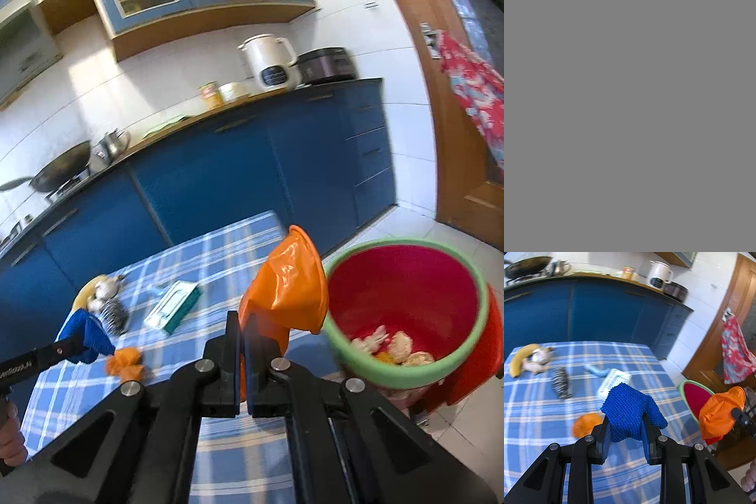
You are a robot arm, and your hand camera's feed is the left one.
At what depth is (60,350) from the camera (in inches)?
5.74

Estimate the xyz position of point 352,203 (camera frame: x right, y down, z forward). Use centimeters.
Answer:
(49.8, -24.0, 109.5)

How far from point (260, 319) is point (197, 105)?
1274mm

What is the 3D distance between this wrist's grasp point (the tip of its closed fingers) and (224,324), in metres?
0.178

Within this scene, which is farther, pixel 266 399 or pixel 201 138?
pixel 201 138

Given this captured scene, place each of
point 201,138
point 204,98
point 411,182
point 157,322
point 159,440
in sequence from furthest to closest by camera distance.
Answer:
point 411,182 > point 204,98 > point 201,138 > point 157,322 > point 159,440

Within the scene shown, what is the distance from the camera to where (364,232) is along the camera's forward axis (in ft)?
3.947

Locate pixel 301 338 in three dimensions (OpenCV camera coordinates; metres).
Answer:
(0.055, 0.093, 0.243)

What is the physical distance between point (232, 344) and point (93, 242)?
74.9 centimetres

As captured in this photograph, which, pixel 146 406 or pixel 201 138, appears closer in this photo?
pixel 146 406

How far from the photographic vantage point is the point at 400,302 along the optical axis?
1.261 feet

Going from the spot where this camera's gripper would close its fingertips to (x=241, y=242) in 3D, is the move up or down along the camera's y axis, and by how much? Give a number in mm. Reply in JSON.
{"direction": "up", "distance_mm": 57}

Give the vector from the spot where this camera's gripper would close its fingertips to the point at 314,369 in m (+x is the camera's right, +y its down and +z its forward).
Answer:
(0.066, 0.075, 0.078)

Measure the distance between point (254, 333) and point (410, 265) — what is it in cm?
36.4

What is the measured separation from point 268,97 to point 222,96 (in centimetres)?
18.6

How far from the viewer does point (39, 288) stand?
0.586m

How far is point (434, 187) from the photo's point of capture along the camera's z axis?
0.975m

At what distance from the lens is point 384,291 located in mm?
389

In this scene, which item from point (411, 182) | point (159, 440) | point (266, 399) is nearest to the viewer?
point (159, 440)

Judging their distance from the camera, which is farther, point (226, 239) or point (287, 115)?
point (287, 115)

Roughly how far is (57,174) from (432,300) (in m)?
1.138

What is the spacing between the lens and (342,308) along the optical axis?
382 mm

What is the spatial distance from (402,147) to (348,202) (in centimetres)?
49.2

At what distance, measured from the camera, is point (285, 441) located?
156mm

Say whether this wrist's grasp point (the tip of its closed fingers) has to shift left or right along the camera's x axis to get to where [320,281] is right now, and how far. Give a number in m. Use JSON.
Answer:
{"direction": "right", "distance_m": 0.039}

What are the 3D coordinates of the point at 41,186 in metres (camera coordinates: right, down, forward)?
(-0.791, -0.255, 0.609)

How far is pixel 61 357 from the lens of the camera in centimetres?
14.5
